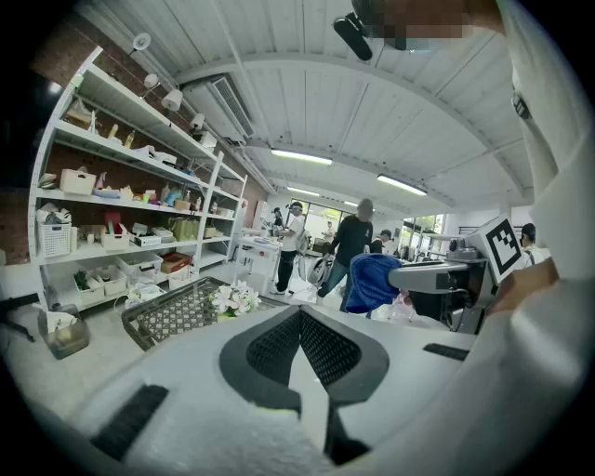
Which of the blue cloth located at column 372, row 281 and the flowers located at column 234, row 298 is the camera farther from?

the flowers

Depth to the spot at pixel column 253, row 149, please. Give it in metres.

3.27 m

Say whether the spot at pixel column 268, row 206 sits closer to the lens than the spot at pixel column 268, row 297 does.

nope

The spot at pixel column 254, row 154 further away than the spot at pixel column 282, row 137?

yep

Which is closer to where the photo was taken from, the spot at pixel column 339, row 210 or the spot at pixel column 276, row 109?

the spot at pixel column 276, row 109

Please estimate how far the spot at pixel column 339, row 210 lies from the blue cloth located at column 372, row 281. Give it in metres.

5.30 m

